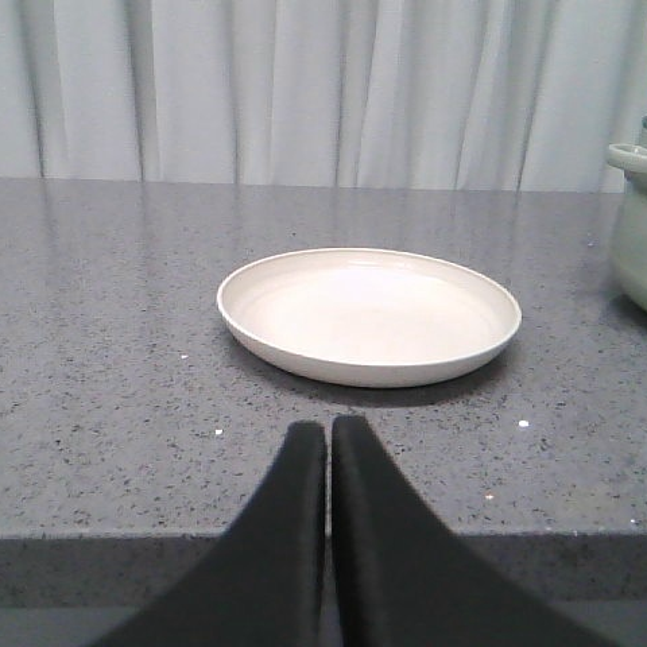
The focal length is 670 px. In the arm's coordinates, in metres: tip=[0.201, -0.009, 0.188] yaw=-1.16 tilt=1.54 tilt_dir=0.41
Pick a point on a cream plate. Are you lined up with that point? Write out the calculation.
Cream plate: at (367, 317)
Spot straight below the gripper: below the picture
Gap right in the picture ≈ 0.040 m
Gap up in the picture ≈ 0.323 m
Picture right, in the arm's axes = (cos(yaw), sin(yaw)) = (cos(-1.16), sin(-1.16)) = (0.399, -0.917)
Picture up, in the arm's axes = (-sin(yaw), cos(yaw)) = (0.917, 0.399)
Move = gap right × picture right + gap up × picture up = 0.040 × (0.399, -0.917) + 0.323 × (0.917, 0.399) = (0.312, 0.092) m
Target = tip + move = (0.201, -0.009) + (0.312, 0.092) = (0.513, 0.083) m
Distance to move = √(0.312² + 0.092²) = 0.325 m
Lined up (within 0.02 m)? 0.325 ≥ 0.02, so no
